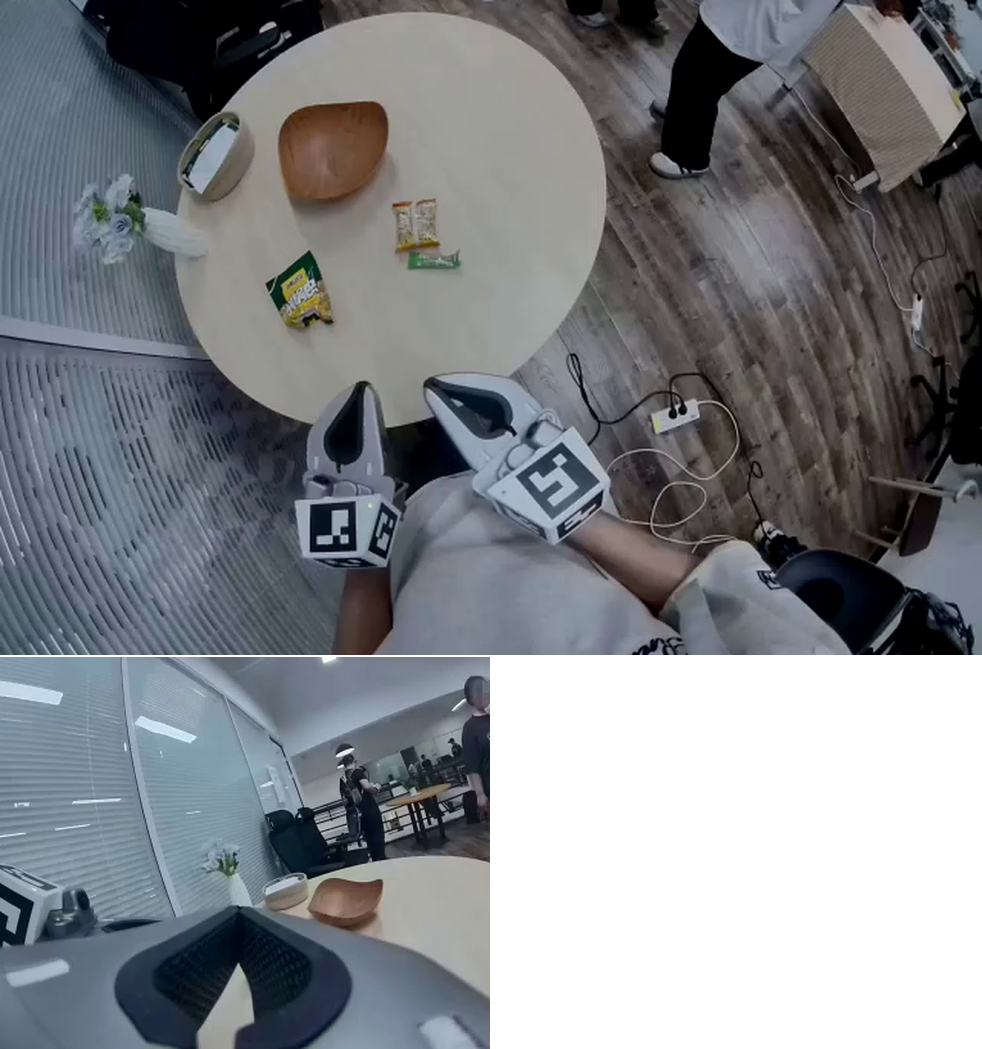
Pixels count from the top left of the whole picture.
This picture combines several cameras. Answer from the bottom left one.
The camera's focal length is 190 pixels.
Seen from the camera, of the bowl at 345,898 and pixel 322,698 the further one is pixel 322,698.
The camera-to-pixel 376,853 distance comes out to 208 cm.
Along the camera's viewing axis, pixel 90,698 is 47 cm out.
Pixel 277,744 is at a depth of 293 cm.
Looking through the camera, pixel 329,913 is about 62 cm away.
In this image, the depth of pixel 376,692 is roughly 226 cm.
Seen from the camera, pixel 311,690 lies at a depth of 270 cm.
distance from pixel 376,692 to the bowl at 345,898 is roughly 384 cm
